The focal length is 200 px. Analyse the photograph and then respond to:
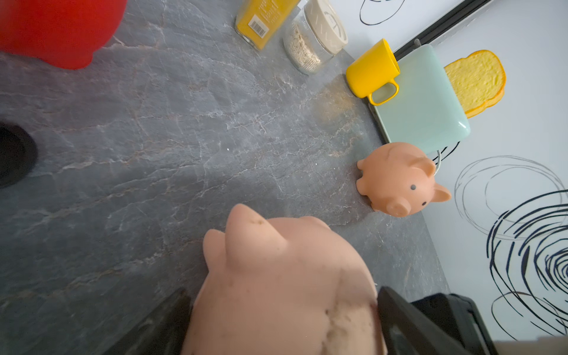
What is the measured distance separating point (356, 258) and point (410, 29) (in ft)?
2.529

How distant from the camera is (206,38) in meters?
0.211

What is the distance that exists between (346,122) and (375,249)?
230 millimetres

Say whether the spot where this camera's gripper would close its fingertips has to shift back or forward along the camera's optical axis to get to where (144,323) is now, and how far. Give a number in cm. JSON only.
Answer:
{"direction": "back", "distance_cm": 2.6}

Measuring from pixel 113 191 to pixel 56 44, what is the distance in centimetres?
7.2

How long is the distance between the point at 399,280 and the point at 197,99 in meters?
0.406

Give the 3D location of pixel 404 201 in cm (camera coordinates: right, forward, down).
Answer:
(17.9, 29.0, 2.9)

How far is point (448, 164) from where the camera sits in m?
0.591

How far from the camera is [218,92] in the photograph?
200 millimetres

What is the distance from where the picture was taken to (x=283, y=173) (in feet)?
0.749

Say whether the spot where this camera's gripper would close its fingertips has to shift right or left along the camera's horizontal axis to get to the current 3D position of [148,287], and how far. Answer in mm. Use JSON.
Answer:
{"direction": "left", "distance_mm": 79}

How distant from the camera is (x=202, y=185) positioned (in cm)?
15.9

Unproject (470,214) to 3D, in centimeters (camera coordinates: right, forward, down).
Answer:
(52.8, 55.7, 9.1)

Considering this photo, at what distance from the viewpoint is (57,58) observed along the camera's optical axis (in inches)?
4.37

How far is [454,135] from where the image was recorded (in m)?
0.442

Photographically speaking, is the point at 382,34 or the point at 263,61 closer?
the point at 263,61

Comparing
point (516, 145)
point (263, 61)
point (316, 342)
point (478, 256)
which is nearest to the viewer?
point (316, 342)

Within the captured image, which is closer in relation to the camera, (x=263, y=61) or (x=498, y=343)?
(x=498, y=343)

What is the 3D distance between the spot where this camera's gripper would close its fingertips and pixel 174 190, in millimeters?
101

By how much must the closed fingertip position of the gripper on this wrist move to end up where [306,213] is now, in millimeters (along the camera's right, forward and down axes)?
(28, 139, -13)

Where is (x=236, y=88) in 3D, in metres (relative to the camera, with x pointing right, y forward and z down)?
(-0.050, 0.219, -0.094)

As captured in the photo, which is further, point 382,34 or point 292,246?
point 382,34

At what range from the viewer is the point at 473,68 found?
41.6 centimetres

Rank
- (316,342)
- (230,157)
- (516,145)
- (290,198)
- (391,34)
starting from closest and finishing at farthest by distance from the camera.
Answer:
(316,342) → (230,157) → (290,198) → (516,145) → (391,34)

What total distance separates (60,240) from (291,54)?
32.8 cm

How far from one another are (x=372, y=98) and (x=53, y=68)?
0.541m

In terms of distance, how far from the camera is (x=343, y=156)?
34.8cm
